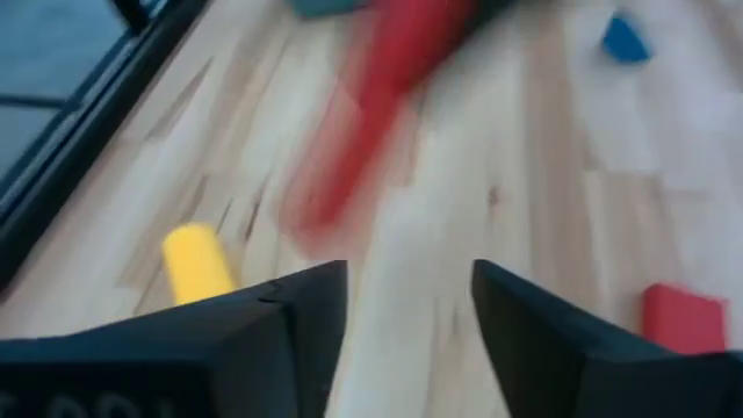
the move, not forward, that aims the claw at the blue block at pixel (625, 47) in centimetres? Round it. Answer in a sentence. Move 18 centimetres right and 8 centimetres up to align with the blue block at pixel (625, 47).
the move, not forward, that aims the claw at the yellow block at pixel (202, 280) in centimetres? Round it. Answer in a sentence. Move 10 centimetres left and 5 centimetres down to align with the yellow block at pixel (202, 280).
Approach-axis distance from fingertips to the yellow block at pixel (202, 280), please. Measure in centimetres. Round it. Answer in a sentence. I'd say 8 centimetres.
